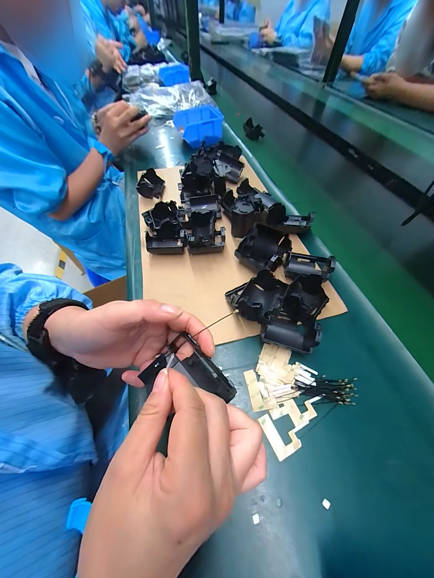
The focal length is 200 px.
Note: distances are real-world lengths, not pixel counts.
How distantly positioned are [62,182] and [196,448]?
0.664 meters

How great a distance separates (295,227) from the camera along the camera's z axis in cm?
36.9

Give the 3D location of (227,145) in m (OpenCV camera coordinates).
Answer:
(0.030, -0.409, 0.565)

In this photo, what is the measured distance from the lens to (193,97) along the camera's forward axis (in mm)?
772

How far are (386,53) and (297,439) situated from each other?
1929 mm

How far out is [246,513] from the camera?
192mm

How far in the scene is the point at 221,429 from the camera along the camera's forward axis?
0.398ft

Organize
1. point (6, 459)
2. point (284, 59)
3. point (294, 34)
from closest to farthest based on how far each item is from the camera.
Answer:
point (6, 459)
point (284, 59)
point (294, 34)

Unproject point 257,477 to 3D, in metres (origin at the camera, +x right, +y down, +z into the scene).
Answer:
(0.027, 0.128, 0.134)

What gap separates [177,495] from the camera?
0.294 ft

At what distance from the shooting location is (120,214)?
0.703 meters

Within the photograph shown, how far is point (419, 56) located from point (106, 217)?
56.48 inches

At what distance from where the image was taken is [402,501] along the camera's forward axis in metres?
0.192

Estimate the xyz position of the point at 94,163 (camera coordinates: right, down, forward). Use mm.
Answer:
(-401, -412, 649)

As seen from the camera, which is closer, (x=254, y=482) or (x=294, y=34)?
(x=254, y=482)

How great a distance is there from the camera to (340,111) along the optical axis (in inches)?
40.19

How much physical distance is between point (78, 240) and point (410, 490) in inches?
34.16

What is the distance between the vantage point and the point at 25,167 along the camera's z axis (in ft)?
1.457

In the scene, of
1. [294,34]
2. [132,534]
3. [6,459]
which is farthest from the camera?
[294,34]

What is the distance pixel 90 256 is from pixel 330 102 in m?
1.386

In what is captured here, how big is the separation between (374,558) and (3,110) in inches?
32.85

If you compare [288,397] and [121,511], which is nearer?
[121,511]

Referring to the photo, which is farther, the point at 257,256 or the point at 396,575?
the point at 257,256
